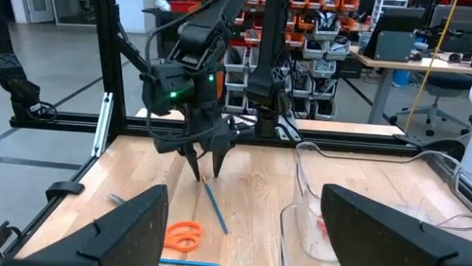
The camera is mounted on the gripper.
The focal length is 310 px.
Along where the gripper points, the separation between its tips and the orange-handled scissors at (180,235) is 28.3 centimeters.
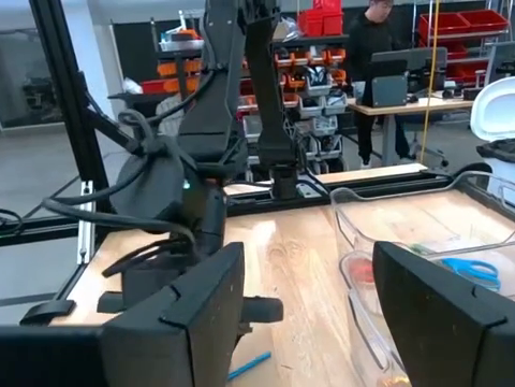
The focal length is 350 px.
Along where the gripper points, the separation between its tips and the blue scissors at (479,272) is 28.9 centimeters.
